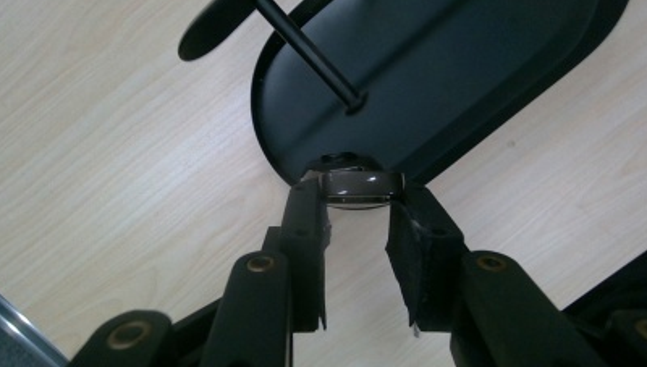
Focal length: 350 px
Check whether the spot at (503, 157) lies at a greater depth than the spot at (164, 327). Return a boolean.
true
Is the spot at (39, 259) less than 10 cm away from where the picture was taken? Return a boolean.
false
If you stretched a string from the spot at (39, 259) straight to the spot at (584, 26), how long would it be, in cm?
The distance is about 46.8 cm.
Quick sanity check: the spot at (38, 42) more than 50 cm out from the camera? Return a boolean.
false
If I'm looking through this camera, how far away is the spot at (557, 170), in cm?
The spot at (557, 170) sits about 28.7 cm away.
